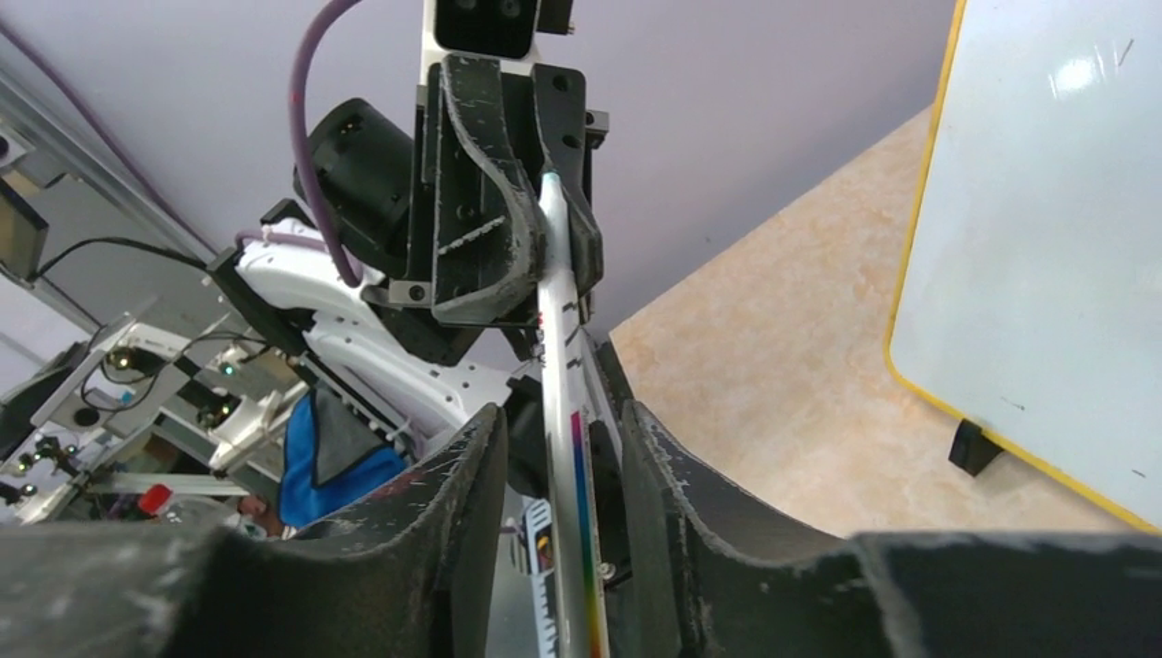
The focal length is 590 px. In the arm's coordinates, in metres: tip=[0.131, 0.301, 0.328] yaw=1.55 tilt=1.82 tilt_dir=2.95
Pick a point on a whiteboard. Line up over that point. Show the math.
Whiteboard: at (1027, 328)
Going straight down, the gripper lands at: (565, 414)
Offset right in the picture ~ 0.176 m
Offset up in the picture ~ 0.174 m
Picture right, in the arm's axes = (cos(yaw), sin(yaw)) = (cos(1.55), sin(1.55)) = (0.021, 1.000)
Picture up, in the arm's axes = (-sin(yaw), cos(yaw)) = (-1.000, 0.021)
Move = offset right * picture right + offset up * picture up = 0.176 * (0.021, 1.000) + 0.174 * (-1.000, 0.021) = (-0.170, 0.180) m
New position = tip + move = (0.131, 0.301) + (-0.170, 0.180) = (-0.039, 0.481) m
Distance to move = sqrt((-0.170)**2 + 0.180**2) = 0.248 m
Lined up before the move (within 0.02 m)? 0.248 >= 0.02, so no
